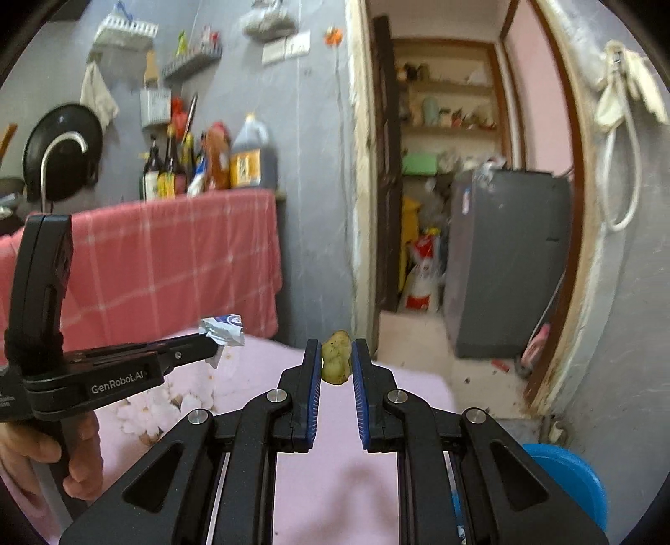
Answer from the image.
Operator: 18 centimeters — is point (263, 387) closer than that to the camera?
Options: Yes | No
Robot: No
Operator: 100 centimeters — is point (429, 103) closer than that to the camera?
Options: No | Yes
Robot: No
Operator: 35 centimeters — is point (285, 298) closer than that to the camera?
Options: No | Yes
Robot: No
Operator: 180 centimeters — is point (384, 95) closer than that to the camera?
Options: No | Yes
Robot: Yes
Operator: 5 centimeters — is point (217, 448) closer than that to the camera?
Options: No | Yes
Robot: No
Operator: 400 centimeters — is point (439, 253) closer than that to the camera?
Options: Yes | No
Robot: Yes
